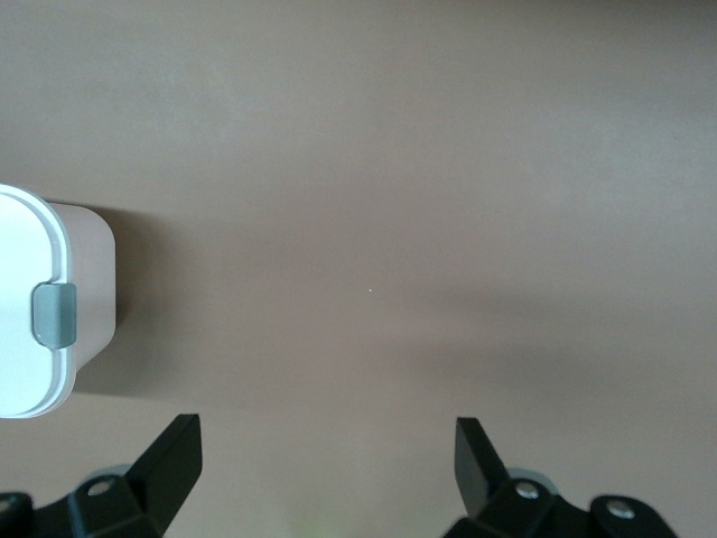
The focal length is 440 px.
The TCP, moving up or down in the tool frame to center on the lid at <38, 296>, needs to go 0.6 cm up.
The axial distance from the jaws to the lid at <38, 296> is 25.6 cm.
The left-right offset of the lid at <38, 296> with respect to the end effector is 29.9 cm left.
